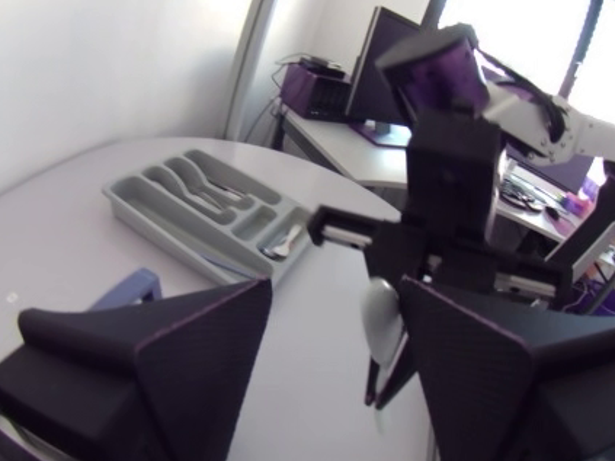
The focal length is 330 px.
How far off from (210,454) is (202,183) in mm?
657

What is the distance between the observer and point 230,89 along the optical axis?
2.912 feet

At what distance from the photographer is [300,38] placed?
1714 mm

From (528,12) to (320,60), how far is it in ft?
5.353

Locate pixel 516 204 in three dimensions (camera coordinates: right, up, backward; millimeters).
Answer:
(948, 103, -1280)

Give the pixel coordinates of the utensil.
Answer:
(381,330)

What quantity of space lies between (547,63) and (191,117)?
89.61 inches

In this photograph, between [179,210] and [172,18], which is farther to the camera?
[172,18]

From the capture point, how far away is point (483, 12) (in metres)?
1.624

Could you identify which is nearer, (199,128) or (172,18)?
(172,18)

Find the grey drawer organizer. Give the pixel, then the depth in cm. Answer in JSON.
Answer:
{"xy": [197, 213], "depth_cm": 55.2}

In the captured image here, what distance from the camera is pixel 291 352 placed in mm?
444

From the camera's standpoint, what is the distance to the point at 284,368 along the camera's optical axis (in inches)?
16.51

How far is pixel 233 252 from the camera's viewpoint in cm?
54.9

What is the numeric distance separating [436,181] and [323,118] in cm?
131.9

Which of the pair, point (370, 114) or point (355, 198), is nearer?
point (355, 198)

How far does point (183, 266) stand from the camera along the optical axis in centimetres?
51.3

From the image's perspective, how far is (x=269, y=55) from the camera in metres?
1.491

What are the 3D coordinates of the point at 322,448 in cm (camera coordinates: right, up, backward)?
(1.2, -26.4, -33.6)
